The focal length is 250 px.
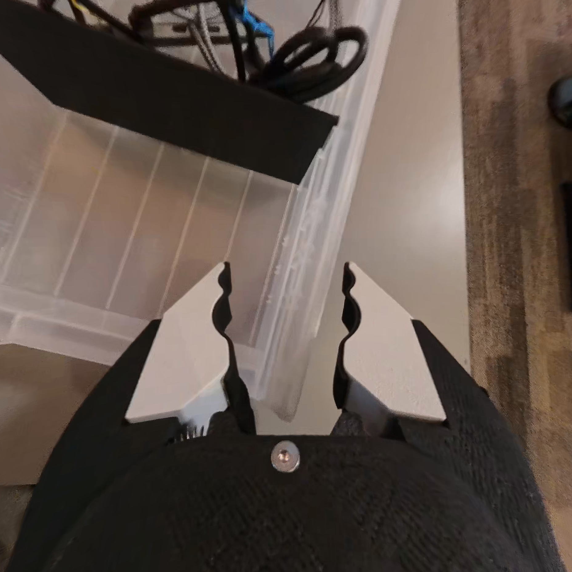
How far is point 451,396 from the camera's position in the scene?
65 millimetres

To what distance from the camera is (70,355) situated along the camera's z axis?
0.537ft

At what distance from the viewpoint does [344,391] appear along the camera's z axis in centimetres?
7.4

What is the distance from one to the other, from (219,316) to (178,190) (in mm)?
134

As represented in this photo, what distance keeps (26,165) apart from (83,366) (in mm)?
148

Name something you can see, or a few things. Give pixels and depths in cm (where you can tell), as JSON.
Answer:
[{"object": "blue clip", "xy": [256, 24]}, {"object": "clear plastic bin", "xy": [299, 245]}, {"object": "black flat slab", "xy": [152, 95], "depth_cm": 14.1}]

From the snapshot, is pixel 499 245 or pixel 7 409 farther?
pixel 499 245

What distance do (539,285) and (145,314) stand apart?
4.799ft

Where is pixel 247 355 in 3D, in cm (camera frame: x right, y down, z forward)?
(-2.9, 5.1, 18.5)

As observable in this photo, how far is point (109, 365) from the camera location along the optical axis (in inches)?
6.80

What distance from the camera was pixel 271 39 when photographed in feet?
0.525

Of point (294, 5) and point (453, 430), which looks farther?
point (294, 5)

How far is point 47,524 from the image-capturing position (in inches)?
1.78

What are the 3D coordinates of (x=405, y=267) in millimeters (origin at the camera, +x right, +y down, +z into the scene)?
(100, -15, 207)

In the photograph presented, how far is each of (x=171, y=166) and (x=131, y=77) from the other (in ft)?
0.198

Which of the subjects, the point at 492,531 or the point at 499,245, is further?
the point at 499,245

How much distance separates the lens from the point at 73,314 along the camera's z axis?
174 mm

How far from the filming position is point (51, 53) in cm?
12.8
